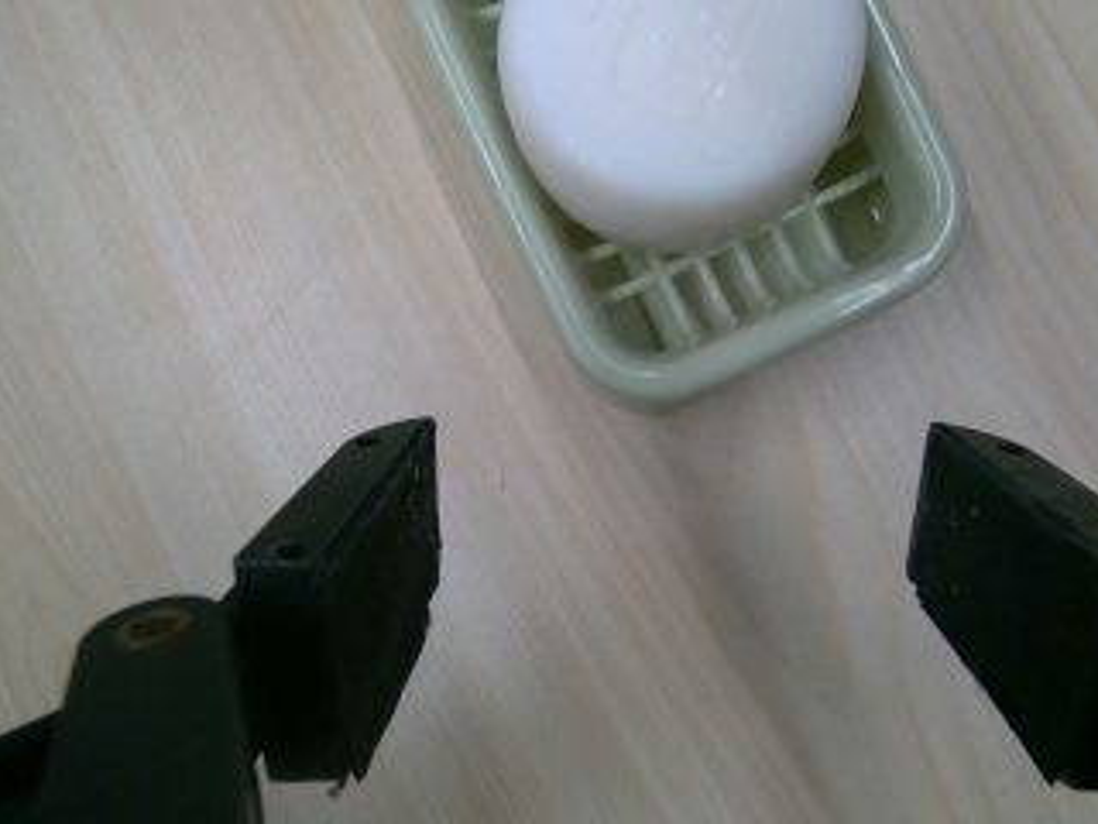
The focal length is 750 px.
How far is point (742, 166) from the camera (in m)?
0.126
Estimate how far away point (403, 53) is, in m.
0.181
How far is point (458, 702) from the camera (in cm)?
18.2
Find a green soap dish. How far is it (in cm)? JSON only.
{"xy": [670, 321], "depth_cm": 16.5}
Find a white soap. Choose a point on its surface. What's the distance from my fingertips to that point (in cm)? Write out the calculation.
Where the fingertips would meet: pixel (661, 455), depth ≈ 11.2 cm
White soap: pixel (681, 97), depth ≈ 12.6 cm
Ahead = object depth - fingertip depth = 12.6 - 11.2 = 1.4 cm
Right of the fingertips ≈ 0.4 cm
Down from the fingertips ≈ -5.9 cm
Total distance = √(ahead² + right² + down²) = √(1.4² + 0.4² + (-5.9)²) = 6.1 cm
